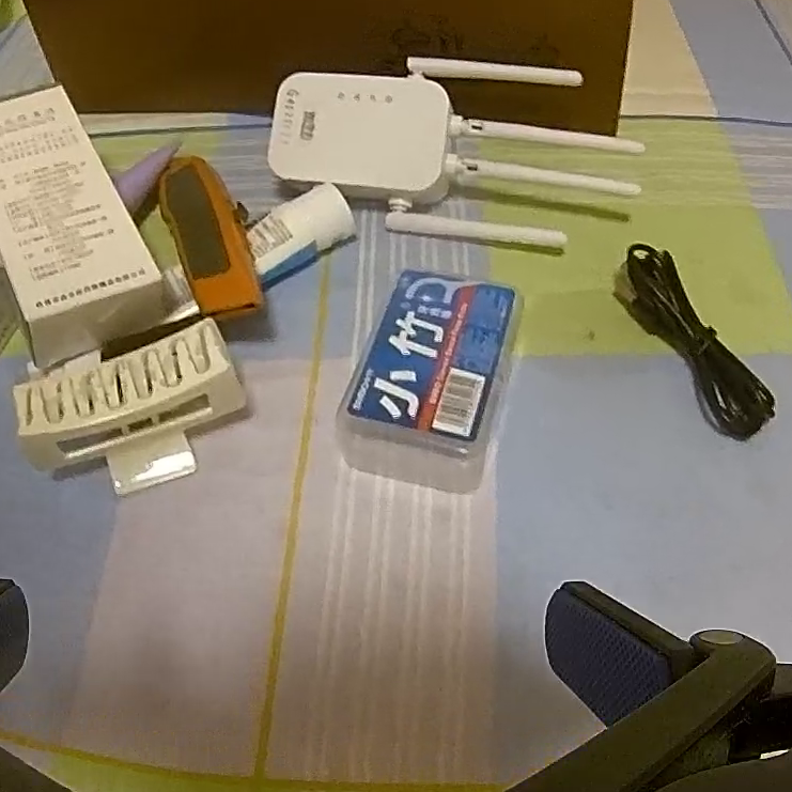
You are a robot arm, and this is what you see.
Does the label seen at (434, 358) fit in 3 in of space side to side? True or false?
true

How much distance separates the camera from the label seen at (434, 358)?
Its depth is about 29.4 cm.

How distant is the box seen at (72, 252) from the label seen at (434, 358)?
I get 15.3 cm.

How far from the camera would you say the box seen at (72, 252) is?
Looks like 32.2 cm.

